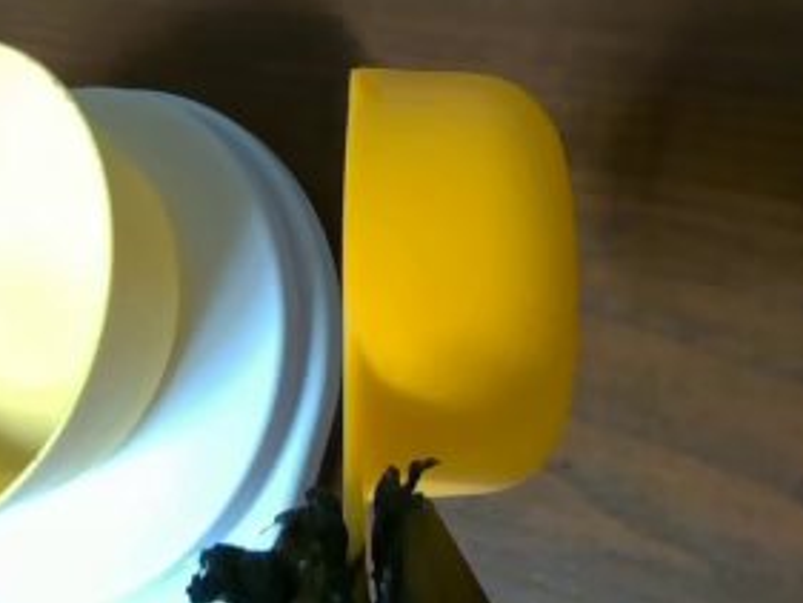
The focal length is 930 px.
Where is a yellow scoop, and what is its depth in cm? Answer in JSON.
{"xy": [461, 232], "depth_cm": 12.2}
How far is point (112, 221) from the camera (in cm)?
19.1
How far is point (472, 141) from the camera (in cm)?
13.0
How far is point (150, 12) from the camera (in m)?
0.310
